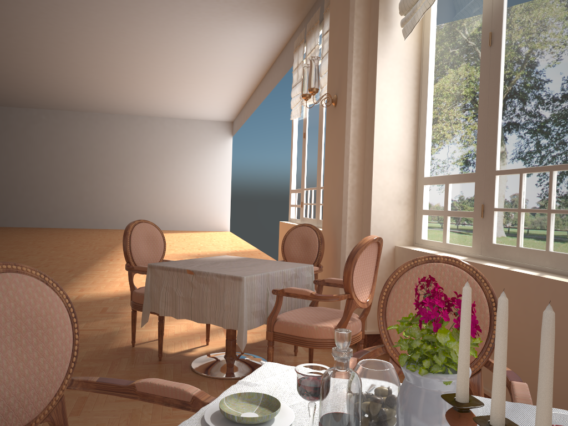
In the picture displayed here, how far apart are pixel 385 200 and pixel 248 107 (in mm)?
10734

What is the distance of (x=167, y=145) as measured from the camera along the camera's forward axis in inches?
688

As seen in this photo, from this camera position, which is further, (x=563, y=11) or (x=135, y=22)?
(x=135, y=22)

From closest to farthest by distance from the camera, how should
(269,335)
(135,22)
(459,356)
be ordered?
(459,356) < (269,335) < (135,22)

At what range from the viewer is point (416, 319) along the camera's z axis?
0.75 meters

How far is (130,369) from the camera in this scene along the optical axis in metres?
3.14

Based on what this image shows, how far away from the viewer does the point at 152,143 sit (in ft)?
56.9

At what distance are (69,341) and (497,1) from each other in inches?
111

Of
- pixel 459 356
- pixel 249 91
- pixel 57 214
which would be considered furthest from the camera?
pixel 57 214

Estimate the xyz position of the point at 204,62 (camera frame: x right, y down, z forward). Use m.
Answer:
(-1.67, -3.29, 10.38)

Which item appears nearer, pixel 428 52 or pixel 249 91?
pixel 428 52

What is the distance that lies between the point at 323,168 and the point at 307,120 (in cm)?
113

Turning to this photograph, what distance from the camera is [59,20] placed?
8.15 m

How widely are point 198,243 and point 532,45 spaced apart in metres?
10.6

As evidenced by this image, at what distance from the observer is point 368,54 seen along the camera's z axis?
3784 millimetres

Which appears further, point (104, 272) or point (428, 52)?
point (104, 272)

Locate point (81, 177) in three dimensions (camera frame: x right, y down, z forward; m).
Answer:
(-6.95, -1.43, 16.90)

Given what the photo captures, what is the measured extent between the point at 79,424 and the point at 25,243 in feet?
33.0

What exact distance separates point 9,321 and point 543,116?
244 centimetres

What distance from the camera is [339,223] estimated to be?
3.89 metres

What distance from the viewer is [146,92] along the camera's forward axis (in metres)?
13.4

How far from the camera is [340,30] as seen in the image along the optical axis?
3.99 metres

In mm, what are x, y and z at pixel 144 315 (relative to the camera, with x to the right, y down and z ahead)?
(-887, 612, 3126)
